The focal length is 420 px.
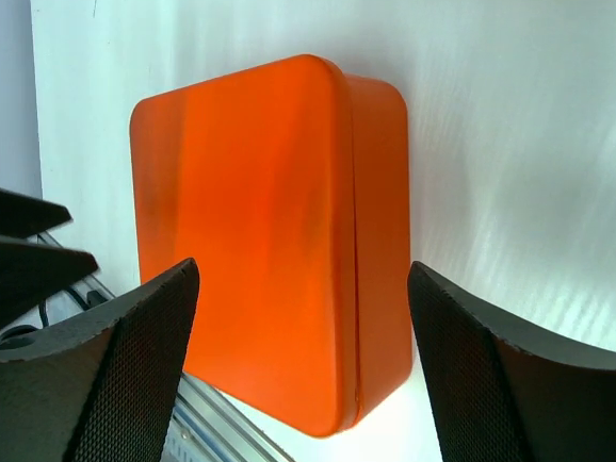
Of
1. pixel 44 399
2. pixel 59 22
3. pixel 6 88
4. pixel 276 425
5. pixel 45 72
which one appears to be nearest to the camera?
pixel 44 399

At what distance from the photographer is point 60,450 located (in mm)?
71

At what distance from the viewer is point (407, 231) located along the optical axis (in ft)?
0.740

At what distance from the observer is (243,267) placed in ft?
0.730

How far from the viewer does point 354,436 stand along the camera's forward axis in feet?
0.933

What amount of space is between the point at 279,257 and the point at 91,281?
44.4 centimetres

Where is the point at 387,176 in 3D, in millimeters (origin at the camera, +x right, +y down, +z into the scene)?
(39, -27, 204)

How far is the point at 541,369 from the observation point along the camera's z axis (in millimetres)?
65

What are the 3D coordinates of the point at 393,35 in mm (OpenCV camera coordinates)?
(45, -102, 215)

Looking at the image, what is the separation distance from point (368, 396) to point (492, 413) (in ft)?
0.426

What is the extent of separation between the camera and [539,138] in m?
0.179

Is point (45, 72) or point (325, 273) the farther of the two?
point (45, 72)

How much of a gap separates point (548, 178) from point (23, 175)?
708mm

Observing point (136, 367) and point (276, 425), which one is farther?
point (276, 425)

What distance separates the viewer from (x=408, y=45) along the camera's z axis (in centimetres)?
21.0

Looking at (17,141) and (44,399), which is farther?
(17,141)

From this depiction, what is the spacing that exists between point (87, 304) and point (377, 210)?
48.1 cm

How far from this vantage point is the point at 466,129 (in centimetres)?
19.9

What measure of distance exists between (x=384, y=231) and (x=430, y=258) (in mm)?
36

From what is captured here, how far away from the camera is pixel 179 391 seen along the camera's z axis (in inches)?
17.22

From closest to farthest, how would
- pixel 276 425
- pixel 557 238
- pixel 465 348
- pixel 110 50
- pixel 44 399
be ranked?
pixel 44 399 < pixel 465 348 < pixel 557 238 < pixel 276 425 < pixel 110 50

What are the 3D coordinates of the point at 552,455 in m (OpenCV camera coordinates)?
(0.039, 0.036, 0.067)

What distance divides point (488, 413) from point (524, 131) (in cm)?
14.0
